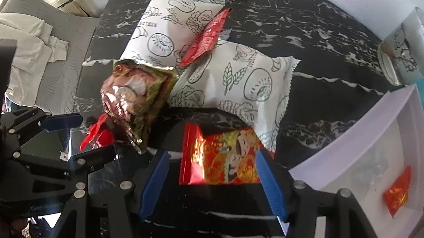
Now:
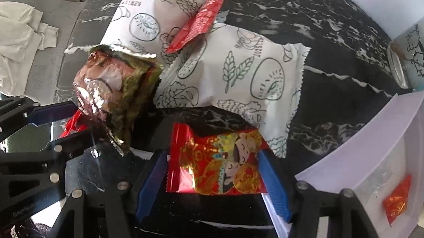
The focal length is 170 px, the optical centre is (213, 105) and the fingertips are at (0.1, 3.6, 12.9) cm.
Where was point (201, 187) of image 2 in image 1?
[210, 177]
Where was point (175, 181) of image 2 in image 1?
[186, 174]
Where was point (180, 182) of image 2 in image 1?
[191, 175]
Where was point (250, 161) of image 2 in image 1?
[251, 154]
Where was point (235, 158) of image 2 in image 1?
[237, 151]
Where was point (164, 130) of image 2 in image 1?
[177, 130]
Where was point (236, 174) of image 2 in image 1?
[239, 165]
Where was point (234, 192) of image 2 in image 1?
[238, 182]
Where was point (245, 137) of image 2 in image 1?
[245, 134]
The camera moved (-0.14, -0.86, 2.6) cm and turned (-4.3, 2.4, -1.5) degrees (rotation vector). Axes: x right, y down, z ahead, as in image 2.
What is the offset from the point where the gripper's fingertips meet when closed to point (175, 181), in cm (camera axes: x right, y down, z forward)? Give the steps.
Match in image 1: (186, 174)
Lens distortion: too large to triangulate
Depth by eye ≈ 11.2 cm
Right of the camera ≈ -2.8 cm
Down from the camera ≈ 5.5 cm
Offset = (right, down, depth) − fingertips = (-2.8, 5.5, 11.2) − (0.1, 3.6, 12.9) = (-2.9, 1.9, -1.7) cm
Would closing now pinch that exact spot? maybe
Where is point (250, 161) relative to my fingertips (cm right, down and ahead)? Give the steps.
Match in image 1: (251, 154)
Lens distortion: small
Corrected for the turn = (251, 154) rotated by (4.3, -2.4, 1.5) degrees = (242, 141)
Disparity in y = 141 − 161 = -20 px
Pixels from centre = 141 − 105 = 36 px
Depth = (focal length × move down − pixels from centre × move ahead) ÷ disparity = (170 × (-0.86) − 36 × 2.6) ÷ (-20) = (-146.2 − 93.6) ÷ (-20) = -239.8 ÷ (-20) = 12.0 cm
Right of the camera ≈ 2.8 cm
Down from the camera ≈ 4.2 cm
Offset = (right, down, depth) − fingertips = (2.8, 4.2, 12.0) − (0.1, 3.6, 12.9) = (2.7, 0.6, -0.9) cm
Would closing now pinch that exact spot? maybe
